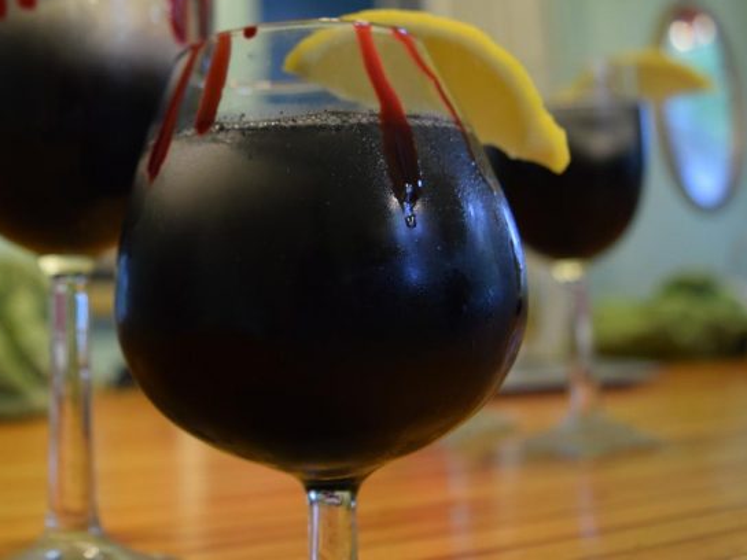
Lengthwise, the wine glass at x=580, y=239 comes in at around 17.3 centimeters.
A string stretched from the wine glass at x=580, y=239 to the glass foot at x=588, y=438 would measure 8.8 centimeters.
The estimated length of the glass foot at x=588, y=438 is 5.8 centimeters.
